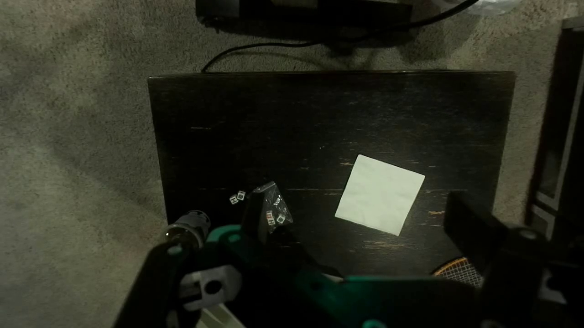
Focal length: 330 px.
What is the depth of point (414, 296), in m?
0.090
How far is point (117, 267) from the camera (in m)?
1.502
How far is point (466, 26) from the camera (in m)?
1.060
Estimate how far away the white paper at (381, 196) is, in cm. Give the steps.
Physical size ≈ 16.0 cm
Edges: (346, 185), (410, 206)
Apparent size = √((410 - 346)² + (206 - 185)²) = 67 px
Distance from the camera = focal length × physical size / apparent size = 330 × 16.0 / 67 = 78.8 cm
